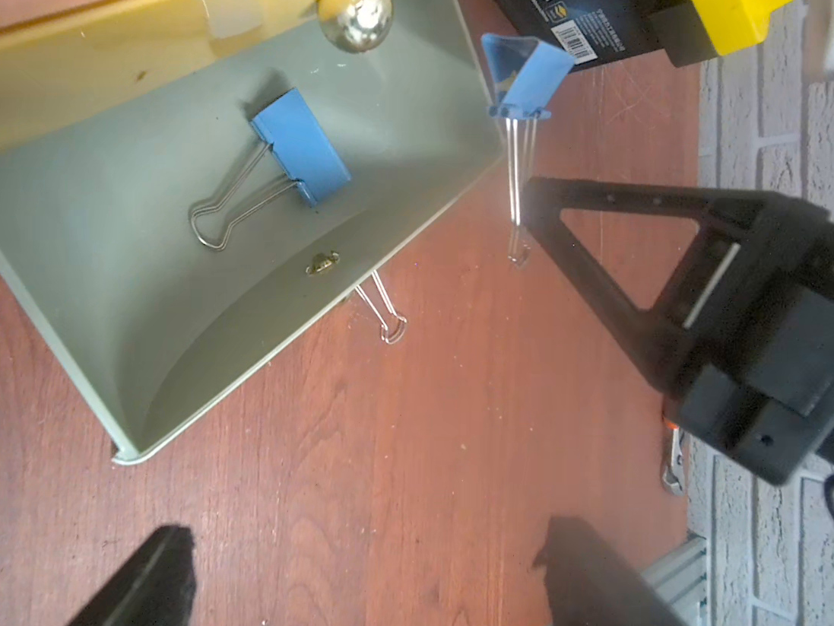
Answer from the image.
claw tip to the blue binder clip @ (x=286, y=125) distance: 7.8 in.
